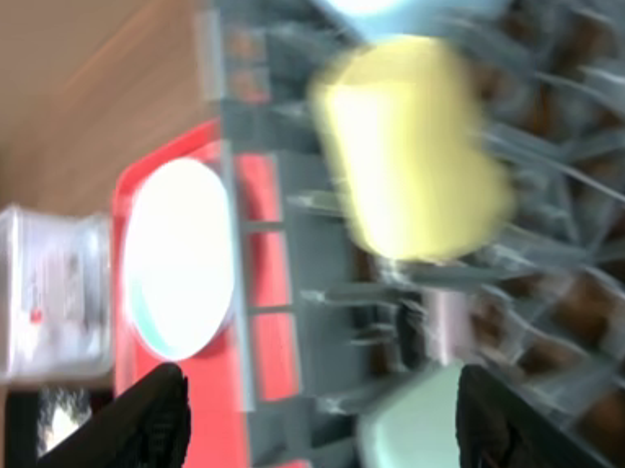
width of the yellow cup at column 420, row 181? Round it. 7 centimeters
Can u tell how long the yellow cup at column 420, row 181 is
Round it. 10 centimeters
